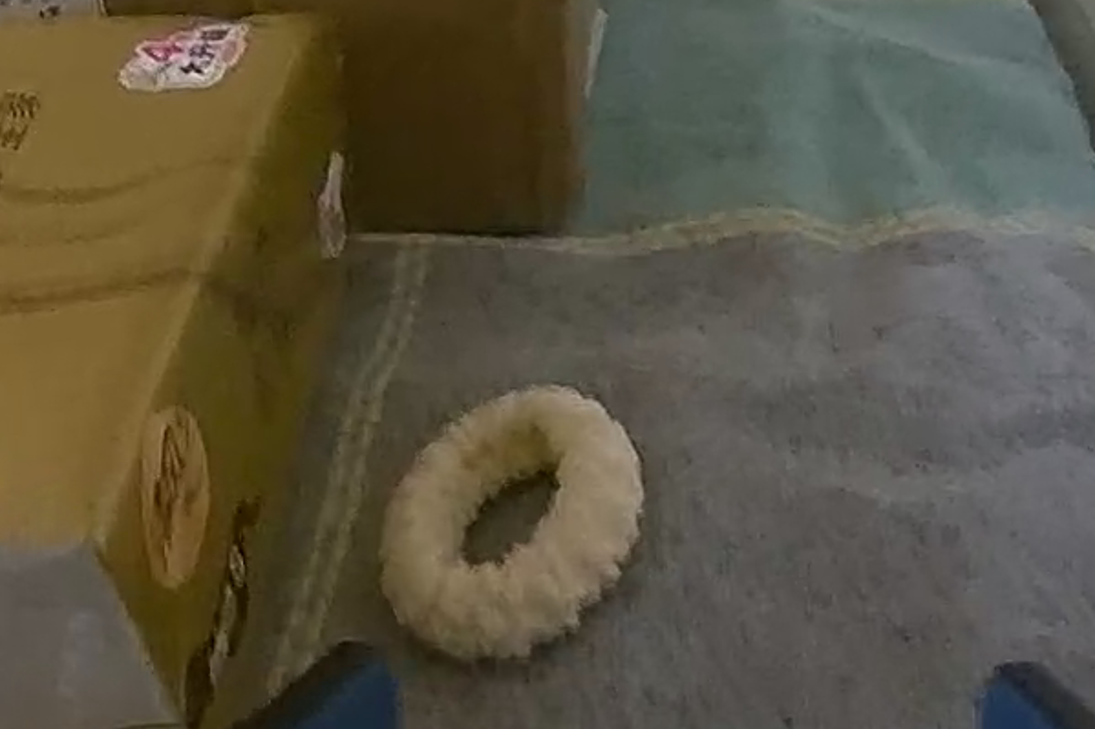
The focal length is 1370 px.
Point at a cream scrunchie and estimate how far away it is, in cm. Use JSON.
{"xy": [510, 607], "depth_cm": 19.2}
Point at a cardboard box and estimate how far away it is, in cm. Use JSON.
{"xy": [468, 63], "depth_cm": 25.2}
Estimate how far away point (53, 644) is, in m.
0.15
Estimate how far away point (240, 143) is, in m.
0.20
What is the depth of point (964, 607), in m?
0.20
